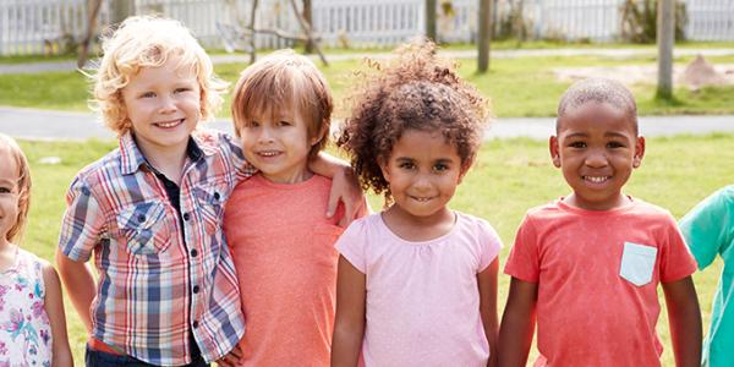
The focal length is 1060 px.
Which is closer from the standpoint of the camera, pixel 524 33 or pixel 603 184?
pixel 603 184

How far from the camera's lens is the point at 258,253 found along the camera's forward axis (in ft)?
10.6

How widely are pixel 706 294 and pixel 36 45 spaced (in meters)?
15.4

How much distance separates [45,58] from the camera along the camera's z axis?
17.8m

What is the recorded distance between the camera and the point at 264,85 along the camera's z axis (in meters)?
3.22

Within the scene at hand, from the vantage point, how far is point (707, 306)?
17.6 feet

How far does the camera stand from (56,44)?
18406 mm

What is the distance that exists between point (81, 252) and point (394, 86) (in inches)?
41.5

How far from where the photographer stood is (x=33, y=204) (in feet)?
24.1

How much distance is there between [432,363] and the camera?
2986 millimetres

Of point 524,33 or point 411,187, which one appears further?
point 524,33

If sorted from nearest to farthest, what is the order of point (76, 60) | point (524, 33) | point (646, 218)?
point (646, 218) → point (76, 60) → point (524, 33)

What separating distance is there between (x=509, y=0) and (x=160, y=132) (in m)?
18.7

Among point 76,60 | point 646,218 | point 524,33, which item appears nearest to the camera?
point 646,218

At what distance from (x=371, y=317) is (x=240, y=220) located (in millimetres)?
527

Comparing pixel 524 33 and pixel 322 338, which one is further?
pixel 524 33

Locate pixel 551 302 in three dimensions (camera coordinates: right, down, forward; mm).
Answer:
(524, 339, 3018)

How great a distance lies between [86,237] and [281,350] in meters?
0.67

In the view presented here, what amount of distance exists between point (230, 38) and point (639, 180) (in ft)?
34.3

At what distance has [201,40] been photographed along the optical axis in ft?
62.4

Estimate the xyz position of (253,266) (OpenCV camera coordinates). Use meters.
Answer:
(-0.34, 0.25, 3.22)

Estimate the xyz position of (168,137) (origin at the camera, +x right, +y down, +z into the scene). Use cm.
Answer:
(-60, -14, 320)

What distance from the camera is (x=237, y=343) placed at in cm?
322
